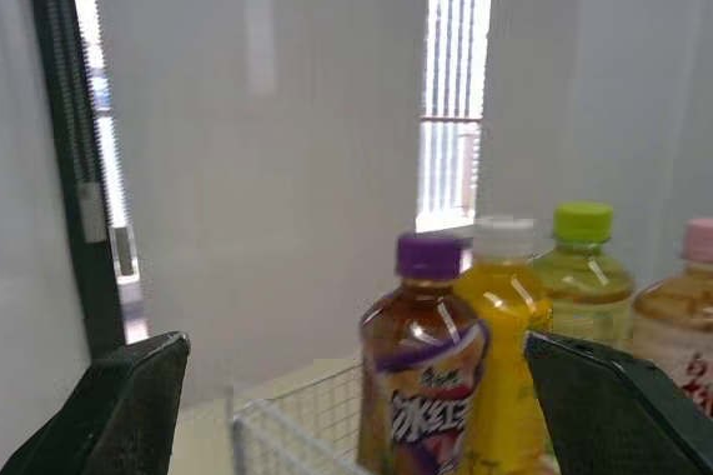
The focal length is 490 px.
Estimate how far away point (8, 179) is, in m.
0.601
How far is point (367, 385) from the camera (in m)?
0.224
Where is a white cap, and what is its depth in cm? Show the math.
Pixel: (501, 235)
Endpoints: (473, 236), (533, 236)
Span in pixels = 533 - 473 = 60 px
Actual span ≈ 2.9 cm
Depth = focal length · actual span / span in pixels = 490 · 2.9 / 60 = 23.7 cm
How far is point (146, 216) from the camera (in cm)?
71.3
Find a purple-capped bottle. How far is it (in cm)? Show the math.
Pixel: (422, 336)
Endpoints: (363, 370), (478, 383)
Span in pixels = √((478 - 363)² + (383 - 370)²) = 116 px
Actual span ≈ 4.9 cm
Depth = focal length · actual span / span in pixels = 490 · 4.9 / 116 = 20.7 cm
